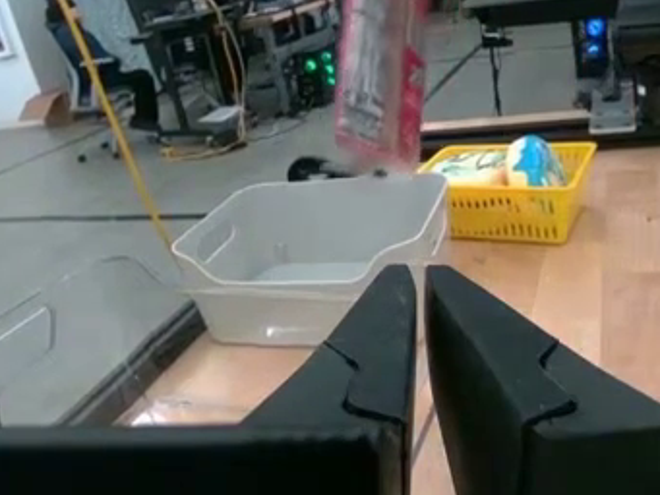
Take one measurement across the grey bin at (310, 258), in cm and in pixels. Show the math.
Physical span: about 18.7 cm
Opposite edges: (182, 272), (439, 254)
Span in the image = sqrt((439 - 182)^2 + (272 - 254)^2) = 258 px
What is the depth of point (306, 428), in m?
0.04
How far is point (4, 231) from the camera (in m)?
3.47
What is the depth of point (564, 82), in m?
3.71
